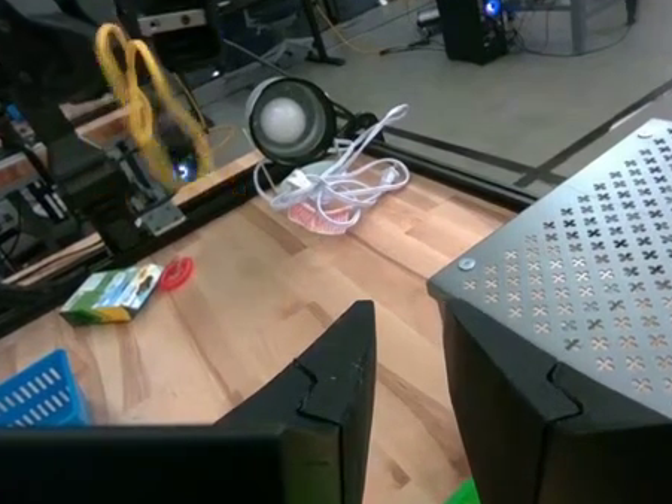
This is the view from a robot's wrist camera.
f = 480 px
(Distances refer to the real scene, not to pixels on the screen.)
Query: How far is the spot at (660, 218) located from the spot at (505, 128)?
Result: 248.7 cm
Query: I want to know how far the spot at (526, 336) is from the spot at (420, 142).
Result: 262.7 cm
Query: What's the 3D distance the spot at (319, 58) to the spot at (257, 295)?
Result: 460.4 cm
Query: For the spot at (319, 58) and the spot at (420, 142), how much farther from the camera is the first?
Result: 199.5 cm
